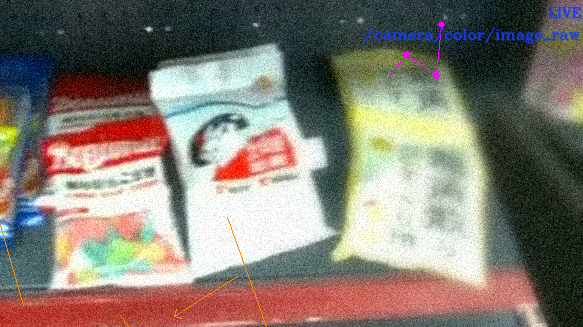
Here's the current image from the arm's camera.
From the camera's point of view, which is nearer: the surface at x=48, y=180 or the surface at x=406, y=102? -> The surface at x=48, y=180.
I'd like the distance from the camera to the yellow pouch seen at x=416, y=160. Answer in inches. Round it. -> Approx. 27 inches.
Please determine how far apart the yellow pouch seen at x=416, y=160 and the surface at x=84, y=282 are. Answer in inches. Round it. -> Approx. 14 inches.
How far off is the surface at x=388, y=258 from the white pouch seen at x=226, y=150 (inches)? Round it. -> Approx. 7 inches.
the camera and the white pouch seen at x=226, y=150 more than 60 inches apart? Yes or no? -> No.
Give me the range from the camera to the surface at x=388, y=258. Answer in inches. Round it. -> Approx. 24 inches.
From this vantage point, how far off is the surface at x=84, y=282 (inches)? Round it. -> Approx. 22 inches.
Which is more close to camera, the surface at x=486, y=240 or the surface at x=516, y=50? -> The surface at x=486, y=240.
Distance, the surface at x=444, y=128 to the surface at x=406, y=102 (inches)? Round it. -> Approx. 2 inches.
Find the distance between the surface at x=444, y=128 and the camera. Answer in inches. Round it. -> Approx. 29 inches.
